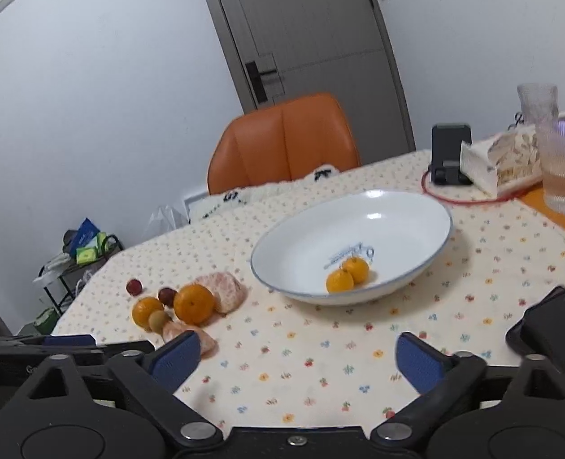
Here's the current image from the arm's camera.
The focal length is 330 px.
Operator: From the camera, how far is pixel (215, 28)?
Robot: 1.55 m
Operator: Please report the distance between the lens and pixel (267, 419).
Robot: 0.20 m
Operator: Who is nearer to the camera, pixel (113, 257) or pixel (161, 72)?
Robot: pixel (113, 257)
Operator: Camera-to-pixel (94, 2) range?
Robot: 1.39 m
